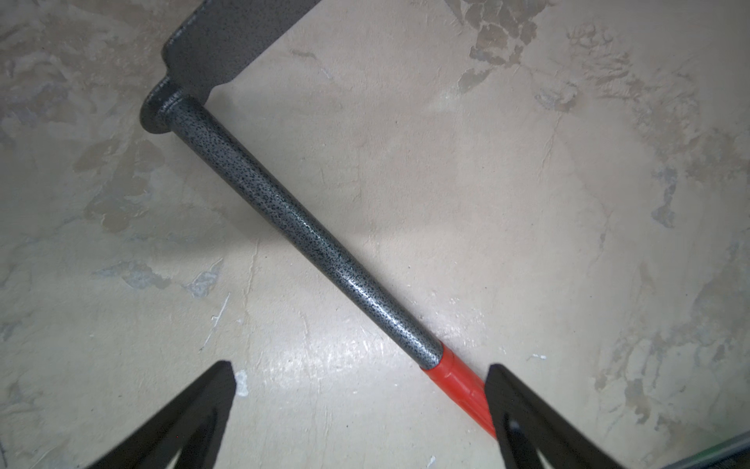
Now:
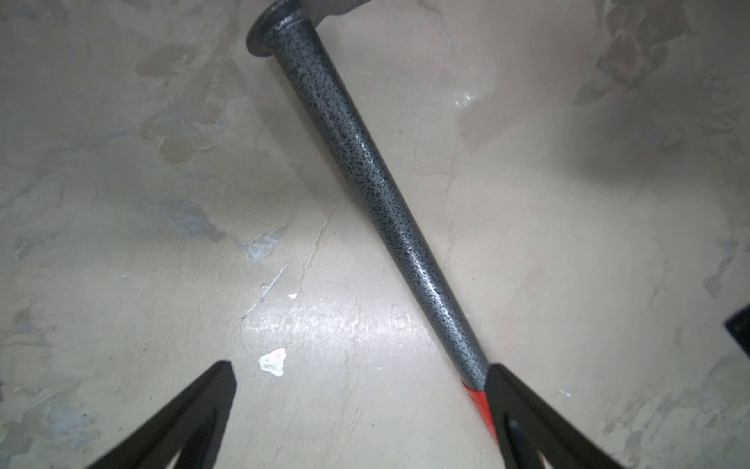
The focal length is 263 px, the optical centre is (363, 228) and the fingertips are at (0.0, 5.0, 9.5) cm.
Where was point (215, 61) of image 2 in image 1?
[135, 145]
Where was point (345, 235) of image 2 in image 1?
[277, 256]
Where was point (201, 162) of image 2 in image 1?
[138, 226]
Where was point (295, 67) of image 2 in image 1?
[185, 135]
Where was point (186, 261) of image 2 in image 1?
[142, 311]
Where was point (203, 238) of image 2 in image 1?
[152, 288]
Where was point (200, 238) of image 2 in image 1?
[150, 289]
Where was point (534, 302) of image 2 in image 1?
[477, 274]
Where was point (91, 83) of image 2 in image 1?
[40, 188]
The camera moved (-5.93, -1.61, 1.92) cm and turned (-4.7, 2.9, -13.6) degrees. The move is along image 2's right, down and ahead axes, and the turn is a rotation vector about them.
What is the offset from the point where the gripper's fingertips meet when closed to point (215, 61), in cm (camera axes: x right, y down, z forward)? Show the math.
Same point in image 1: (135, 145)
Lens distortion: small
With the camera's turn undone = (135, 145) rotated by (4.7, -2.9, 13.6) degrees = (132, 58)
Disparity in x = 132 − 215 = -83 px
Pixels from centre = 132 − 363 = -231 px
Depth = (focal length × move right − pixels from centre × move ahead) / disparity = (263 × (-5.93) − (-231) × 1.92) / (-83) = (-1559.59 − (-443.52)) / (-83) = -1116.07 / (-83) = 13.4 cm
Right of the camera ≈ -7.5 cm
Down from the camera ≈ -7.9 cm
Offset = (right, down, depth) − fingertips = (-7.5, -7.9, 13.4) − (0.0, 5.0, 9.5) = (-7.5, -12.9, 3.9) cm
Would closing now pinch that exact spot? no
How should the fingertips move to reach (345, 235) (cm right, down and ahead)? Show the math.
Same point in image 1: (277, 256)
Lens distortion: small
With the camera's turn undone = (277, 256) rotated by (4.7, -2.9, 13.6) degrees = (261, 212)
Disparity in x = 261 − 345 = -84 px
Pixels from centre = 261 − 363 = -102 px
Depth = (focal length × move right − pixels from centre × move ahead) / disparity = (263 × (-5.93) − (-102) × 1.92) / (-84) = (-1559.59 − (-195.84)) / (-84) = -1363.75 / (-84) = 16.2 cm
Right of the camera = (x − centre x) × depth / focal length = (345 − 363) × 16.2 / 263 = -1.1 cm
Down from the camera = (y − centre y) × depth / focal length = (235 − 228) × 16.2 / 263 = 0.4 cm
Offset = (right, down, depth) − fingertips = (-1.1, 0.4, 16.2) − (0.0, 5.0, 9.5) = (-1.1, -4.6, 6.7) cm
Would closing now pinch that exact spot? no
